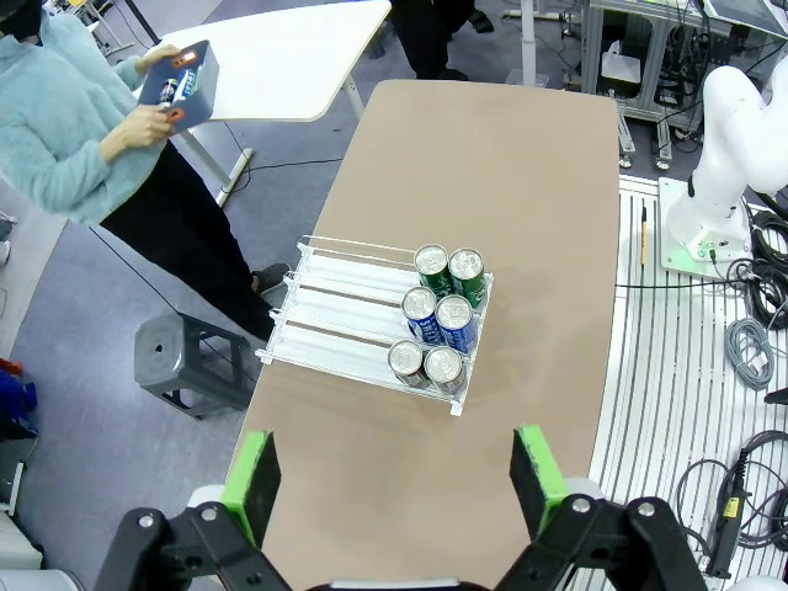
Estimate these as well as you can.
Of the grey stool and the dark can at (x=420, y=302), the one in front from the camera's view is the dark can.
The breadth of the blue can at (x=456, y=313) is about 0.05 m.
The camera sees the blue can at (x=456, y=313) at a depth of 0.61 m.
